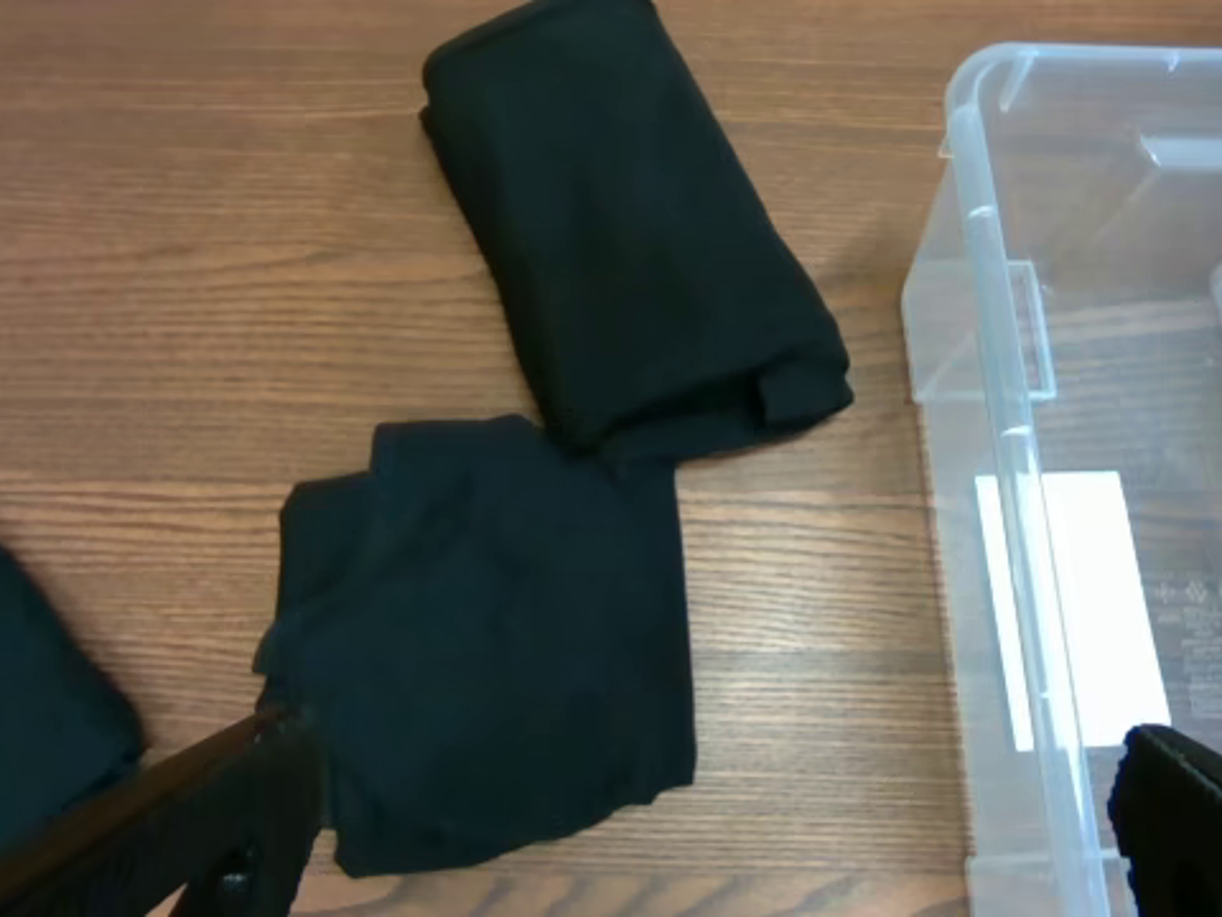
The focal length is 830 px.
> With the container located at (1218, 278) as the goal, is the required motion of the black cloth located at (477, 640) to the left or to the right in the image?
right
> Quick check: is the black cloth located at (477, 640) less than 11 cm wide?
no
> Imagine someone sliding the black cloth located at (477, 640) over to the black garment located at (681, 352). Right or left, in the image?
right
